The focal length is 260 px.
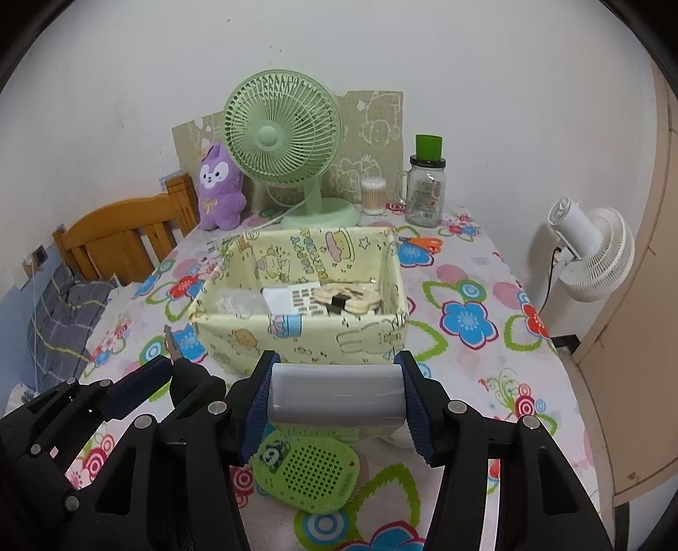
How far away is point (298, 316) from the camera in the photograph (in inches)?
7.90

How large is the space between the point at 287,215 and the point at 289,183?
114 mm

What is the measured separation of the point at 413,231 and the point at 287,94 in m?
0.34

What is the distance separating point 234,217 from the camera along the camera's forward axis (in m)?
0.57

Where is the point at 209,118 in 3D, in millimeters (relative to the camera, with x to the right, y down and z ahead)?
(-323, -436, 500)

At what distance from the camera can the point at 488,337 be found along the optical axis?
285mm

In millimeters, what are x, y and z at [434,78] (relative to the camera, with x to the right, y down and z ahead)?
(221, -482, 417)

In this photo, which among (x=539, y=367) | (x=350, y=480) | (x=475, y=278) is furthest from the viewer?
(x=475, y=278)

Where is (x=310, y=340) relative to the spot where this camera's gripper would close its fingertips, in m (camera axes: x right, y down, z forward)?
(-0.023, 0.004, 0.081)

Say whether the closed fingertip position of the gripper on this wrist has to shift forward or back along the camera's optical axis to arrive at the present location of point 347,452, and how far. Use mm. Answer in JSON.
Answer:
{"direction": "forward", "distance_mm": 68}

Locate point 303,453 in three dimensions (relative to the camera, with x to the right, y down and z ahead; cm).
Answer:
(-3.0, 14.4, 19.8)

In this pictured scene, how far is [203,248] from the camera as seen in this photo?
20.71 inches

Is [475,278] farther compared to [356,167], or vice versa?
[356,167]

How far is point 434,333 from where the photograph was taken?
0.30m

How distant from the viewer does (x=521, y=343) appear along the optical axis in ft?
0.88

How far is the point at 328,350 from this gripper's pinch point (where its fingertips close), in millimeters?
91

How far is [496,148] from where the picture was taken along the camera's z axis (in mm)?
500

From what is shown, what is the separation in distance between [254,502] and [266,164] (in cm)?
45.8

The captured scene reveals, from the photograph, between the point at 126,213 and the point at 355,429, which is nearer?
the point at 355,429

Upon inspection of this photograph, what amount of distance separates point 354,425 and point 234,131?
457 millimetres

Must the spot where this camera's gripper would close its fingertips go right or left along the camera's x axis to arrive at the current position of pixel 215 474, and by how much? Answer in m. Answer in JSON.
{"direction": "left", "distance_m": 0.032}

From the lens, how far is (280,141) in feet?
1.16

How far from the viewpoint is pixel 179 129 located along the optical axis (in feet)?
1.67

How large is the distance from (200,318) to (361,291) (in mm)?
198

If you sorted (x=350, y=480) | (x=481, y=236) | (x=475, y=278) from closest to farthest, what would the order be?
(x=350, y=480) → (x=475, y=278) → (x=481, y=236)

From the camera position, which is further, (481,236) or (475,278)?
(481,236)

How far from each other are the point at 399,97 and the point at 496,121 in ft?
0.83
